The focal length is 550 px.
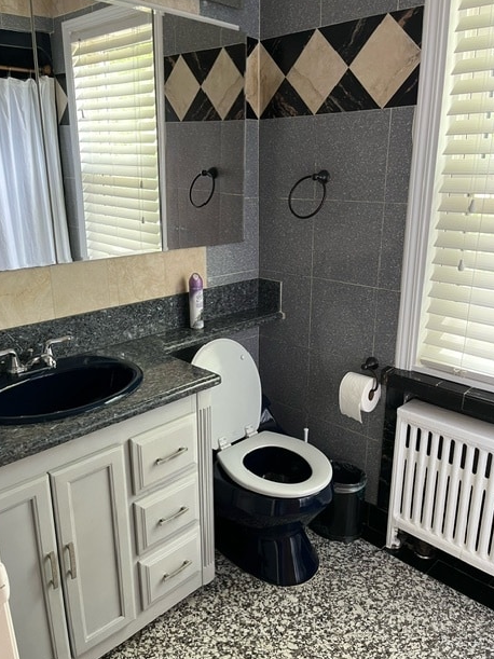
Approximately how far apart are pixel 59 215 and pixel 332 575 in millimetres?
1644

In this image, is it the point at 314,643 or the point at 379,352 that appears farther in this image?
the point at 379,352

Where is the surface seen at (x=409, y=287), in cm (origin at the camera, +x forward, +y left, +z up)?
(199, -59, 15)

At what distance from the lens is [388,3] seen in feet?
6.09

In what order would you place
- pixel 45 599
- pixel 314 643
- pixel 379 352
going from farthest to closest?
pixel 379 352 → pixel 314 643 → pixel 45 599

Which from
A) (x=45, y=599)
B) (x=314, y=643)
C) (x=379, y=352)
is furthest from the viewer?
(x=379, y=352)

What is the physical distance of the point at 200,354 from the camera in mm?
2056

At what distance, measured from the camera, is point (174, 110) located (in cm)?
206

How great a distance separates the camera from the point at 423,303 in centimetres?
198

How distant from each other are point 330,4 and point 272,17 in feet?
0.96

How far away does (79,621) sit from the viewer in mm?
1585

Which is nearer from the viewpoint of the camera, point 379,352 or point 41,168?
point 41,168

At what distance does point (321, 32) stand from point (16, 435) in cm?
175

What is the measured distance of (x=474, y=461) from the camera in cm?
188

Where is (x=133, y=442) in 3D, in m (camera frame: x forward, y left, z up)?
(1.59, 0.33, -0.33)

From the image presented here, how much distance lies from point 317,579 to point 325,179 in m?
1.54

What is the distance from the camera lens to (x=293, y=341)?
8.03 feet

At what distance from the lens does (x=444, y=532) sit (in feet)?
6.55

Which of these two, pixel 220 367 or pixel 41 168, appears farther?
pixel 220 367

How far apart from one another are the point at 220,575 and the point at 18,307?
124 cm

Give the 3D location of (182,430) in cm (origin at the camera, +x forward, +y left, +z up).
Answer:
(173, 20, -32)

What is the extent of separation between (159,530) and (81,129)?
4.32 ft

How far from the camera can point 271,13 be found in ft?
7.28
